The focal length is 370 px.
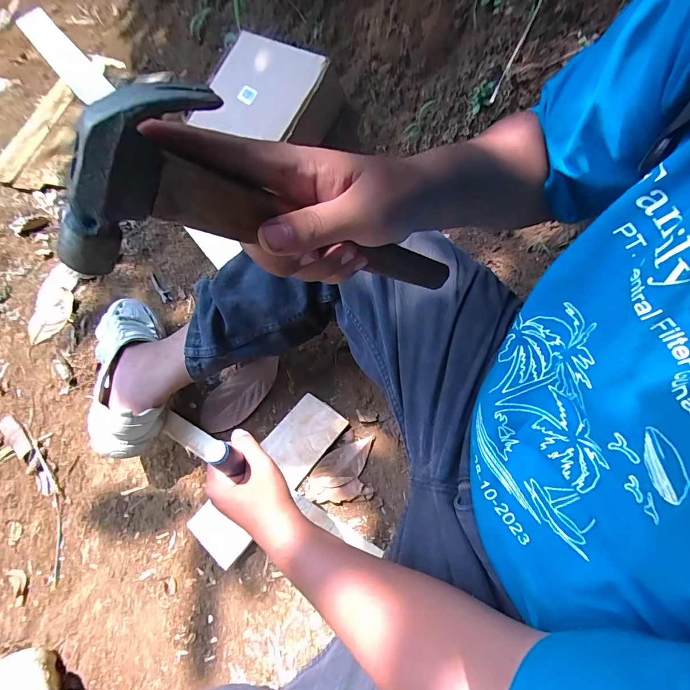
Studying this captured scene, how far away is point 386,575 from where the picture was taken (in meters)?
0.283

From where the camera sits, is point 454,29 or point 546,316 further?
point 454,29

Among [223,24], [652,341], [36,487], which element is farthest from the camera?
[223,24]

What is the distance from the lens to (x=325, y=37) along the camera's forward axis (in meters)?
0.815

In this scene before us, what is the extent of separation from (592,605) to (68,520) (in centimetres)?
72.0

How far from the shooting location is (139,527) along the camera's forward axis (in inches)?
22.84

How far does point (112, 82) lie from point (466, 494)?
4.291 feet

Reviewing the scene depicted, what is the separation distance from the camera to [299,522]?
0.350 metres

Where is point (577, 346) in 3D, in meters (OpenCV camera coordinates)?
(0.151, 0.001, 0.241)

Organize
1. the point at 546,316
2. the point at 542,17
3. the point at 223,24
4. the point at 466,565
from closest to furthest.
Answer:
1. the point at 546,316
2. the point at 466,565
3. the point at 542,17
4. the point at 223,24

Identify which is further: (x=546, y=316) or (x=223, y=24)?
(x=223, y=24)

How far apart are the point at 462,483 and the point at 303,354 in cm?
39.1

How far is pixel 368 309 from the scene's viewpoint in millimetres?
453

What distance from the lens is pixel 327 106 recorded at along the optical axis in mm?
796

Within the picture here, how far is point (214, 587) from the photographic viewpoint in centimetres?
54.0

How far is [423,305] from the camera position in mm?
437

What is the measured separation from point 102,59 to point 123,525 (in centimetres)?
126.5

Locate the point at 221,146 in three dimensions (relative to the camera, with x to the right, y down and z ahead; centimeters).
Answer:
(-5.9, -9.6, 17.8)

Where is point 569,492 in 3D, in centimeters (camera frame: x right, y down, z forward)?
(14.8, 9.7, 24.4)

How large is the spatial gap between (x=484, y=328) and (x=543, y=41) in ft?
1.539

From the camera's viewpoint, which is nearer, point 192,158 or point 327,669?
point 192,158

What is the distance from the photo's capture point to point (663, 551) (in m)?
0.178

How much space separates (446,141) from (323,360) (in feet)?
1.549
